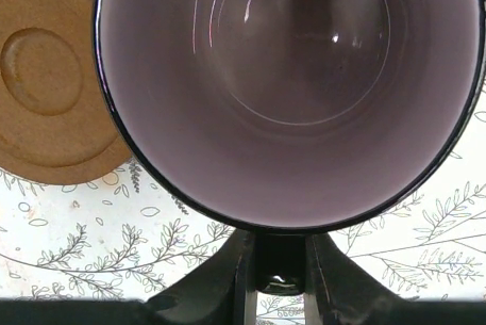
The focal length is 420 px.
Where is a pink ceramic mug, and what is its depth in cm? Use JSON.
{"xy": [291, 57], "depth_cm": 15.4}
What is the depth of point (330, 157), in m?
0.123
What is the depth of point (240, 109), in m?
0.144
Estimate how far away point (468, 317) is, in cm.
3.3
